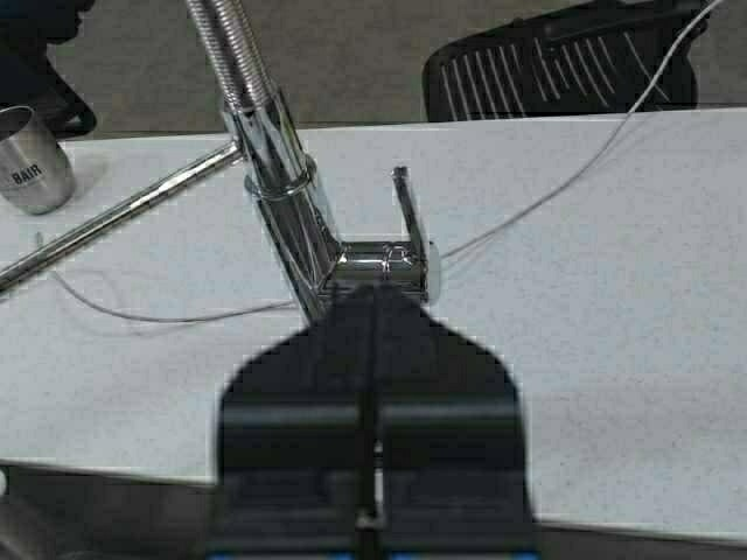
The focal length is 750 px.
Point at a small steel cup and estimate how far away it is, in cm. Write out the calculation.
Location: (37, 180)
Edges: (37, 117), (37, 214)
Apparent span = 214 - 117 = 97 px
Actual span: about 10.7 cm
Depth = focal length * actual span / apparent span = 750 * 10.7 / 97 = 82.7 cm
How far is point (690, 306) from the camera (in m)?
0.585
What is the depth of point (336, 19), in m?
2.744
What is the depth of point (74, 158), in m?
0.904
